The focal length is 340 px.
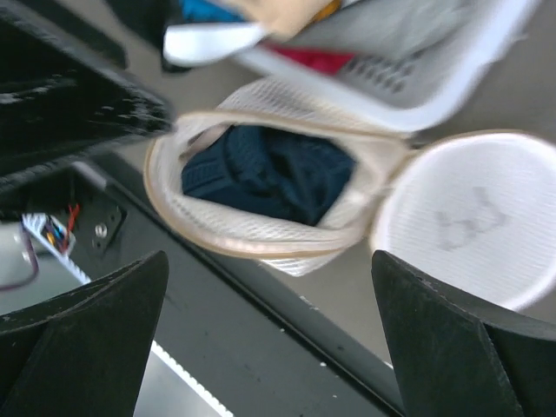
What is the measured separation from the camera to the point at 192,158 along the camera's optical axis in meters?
0.269

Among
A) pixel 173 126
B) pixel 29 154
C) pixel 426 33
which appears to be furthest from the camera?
pixel 426 33

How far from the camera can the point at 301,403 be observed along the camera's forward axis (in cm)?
35.0

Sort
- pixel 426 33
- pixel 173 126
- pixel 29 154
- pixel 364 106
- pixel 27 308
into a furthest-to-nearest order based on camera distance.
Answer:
pixel 426 33
pixel 364 106
pixel 173 126
pixel 29 154
pixel 27 308

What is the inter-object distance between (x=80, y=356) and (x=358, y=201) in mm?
203

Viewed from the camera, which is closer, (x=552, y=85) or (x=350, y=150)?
(x=350, y=150)

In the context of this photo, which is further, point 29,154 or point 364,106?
point 364,106

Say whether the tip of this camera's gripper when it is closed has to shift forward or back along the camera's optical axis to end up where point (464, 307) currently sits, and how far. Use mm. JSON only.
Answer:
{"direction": "back", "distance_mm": 62}

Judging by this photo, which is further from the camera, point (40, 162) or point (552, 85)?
point (552, 85)

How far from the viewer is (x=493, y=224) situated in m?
0.279

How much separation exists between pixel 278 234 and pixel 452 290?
0.173 meters

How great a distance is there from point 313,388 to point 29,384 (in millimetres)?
330

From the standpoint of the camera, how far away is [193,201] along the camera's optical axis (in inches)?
10.54

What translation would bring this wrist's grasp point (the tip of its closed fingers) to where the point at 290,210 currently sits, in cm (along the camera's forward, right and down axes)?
(11.8, 1.4, -2.1)

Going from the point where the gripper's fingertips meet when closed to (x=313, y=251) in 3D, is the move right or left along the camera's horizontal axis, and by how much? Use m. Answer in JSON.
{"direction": "right", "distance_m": 0.032}

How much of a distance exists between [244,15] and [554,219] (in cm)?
28.1

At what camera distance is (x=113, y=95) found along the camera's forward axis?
114mm

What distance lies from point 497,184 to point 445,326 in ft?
0.768

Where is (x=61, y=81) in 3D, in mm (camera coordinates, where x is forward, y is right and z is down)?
(103, -67, -40)

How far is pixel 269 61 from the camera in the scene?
0.240 m

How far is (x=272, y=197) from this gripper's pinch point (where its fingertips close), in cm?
12.4

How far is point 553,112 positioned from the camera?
0.275m

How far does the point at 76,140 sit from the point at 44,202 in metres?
0.346

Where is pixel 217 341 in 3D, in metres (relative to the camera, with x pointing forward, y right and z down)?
(0.377, -0.067, 0.145)

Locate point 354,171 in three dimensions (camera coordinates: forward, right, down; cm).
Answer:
(23.9, 5.3, -2.8)

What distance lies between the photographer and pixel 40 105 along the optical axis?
0.103 m

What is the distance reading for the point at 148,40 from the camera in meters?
0.256
